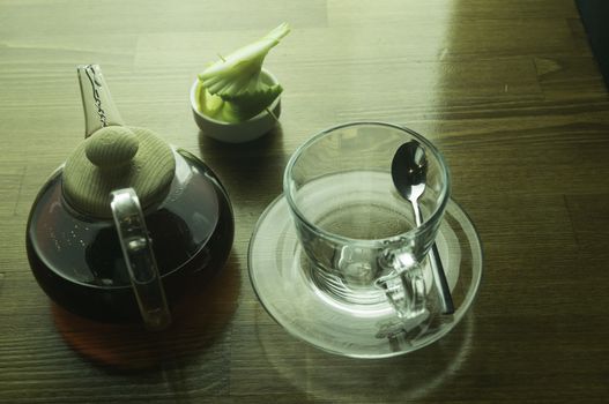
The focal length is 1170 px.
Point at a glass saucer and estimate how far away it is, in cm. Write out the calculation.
Pixel: (357, 322)
Edge pixels: (253, 285), (475, 294)
Span in the image = sqrt((475 - 253)^2 + (294 - 285)^2) = 222 px
Actual span: about 13.7 cm
Distance = focal length * actual span / span in the image = 1170 * 13.7 / 222 = 72.2 cm
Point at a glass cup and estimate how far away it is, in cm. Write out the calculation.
Pixel: (364, 219)
Edge pixels: (339, 127), (399, 316)
Span in the image = sqrt((399 - 339)^2 + (316 - 127)^2) = 198 px
Actual span: about 12.4 cm
Distance = focal length * actual span / span in the image = 1170 * 12.4 / 198 = 73.3 cm
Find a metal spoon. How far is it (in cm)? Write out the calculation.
Pixel: (410, 192)
Edge pixels: (403, 146), (447, 312)
Span in the image = sqrt((447 - 403)^2 + (312 - 146)^2) = 172 px
Actual span: about 10.9 cm
Distance = focal length * actual span / span in the image = 1170 * 10.9 / 172 = 74.1 cm
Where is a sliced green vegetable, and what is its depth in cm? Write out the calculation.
Pixel: (240, 81)
Edge pixels: (212, 116), (287, 24)
Span in the image = sqrt((287 - 212)^2 + (116 - 24)^2) = 119 px
Actual span: about 7.9 cm
Distance = focal length * actual span / span in the image = 1170 * 7.9 / 119 = 77.7 cm
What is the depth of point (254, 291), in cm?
72.3
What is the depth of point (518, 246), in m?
0.75
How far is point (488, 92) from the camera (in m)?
0.85
